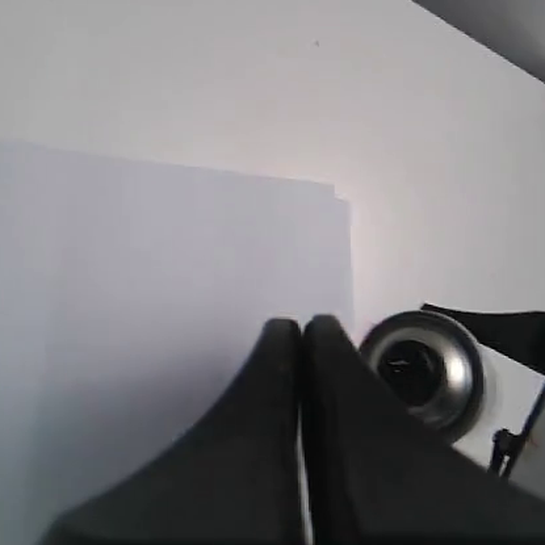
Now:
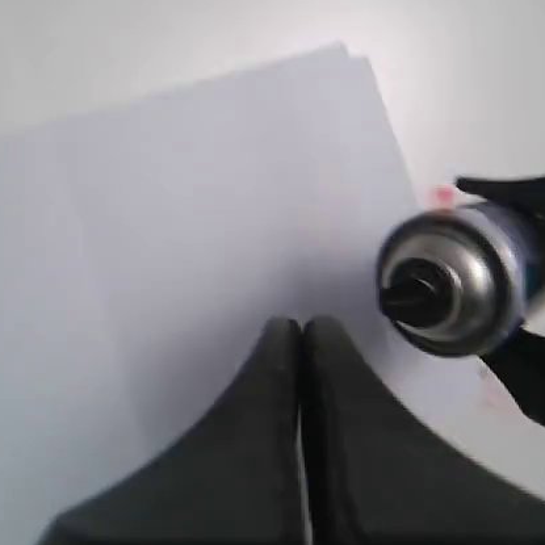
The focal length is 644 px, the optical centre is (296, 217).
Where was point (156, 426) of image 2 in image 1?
[101, 436]
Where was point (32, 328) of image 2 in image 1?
[33, 306]
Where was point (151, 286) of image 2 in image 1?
[140, 311]
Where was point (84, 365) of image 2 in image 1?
[63, 356]
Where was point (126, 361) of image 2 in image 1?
[97, 367]
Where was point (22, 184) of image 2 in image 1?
[72, 187]
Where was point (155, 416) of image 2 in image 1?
[103, 427]
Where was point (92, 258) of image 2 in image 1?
[103, 267]
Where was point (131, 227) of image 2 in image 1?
[142, 256]
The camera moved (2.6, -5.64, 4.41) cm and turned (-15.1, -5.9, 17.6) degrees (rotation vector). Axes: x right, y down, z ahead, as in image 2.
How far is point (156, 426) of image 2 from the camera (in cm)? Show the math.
Same point in image 1: (101, 436)
Lens distortion: small
With the camera's turn undone = (101, 436) rotated by (15.1, 5.9, -17.6) degrees = (224, 293)
Disparity in y = 293 − 426 = -133 px
Pixels from centre = 293 − 217 = 76 px
Depth = (focal length × move down − pixels from centre × move ahead) / disparity = (644 × (-5.64) − 76 × 4.41) / (-133) = (-3632.16 − 335.16) / (-133) = -3967.32 / (-133) = 29.8 cm
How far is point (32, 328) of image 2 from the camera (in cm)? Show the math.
Same point in image 1: (33, 306)
Lens distortion: small
With the camera's turn undone = (33, 306) rotated by (15.1, 5.9, -17.6) degrees = (122, 200)
Disparity in y = 200 − 328 = -128 px
Pixels from centre = 200 − 217 = -17 px
Depth = (focal length × move down − pixels from centre × move ahead) / disparity = (644 × (-5.64) − (-17) × 4.41) / (-128) = (-3632.16 − (-74.97)) / (-128) = -3557.19 / (-128) = 27.8 cm
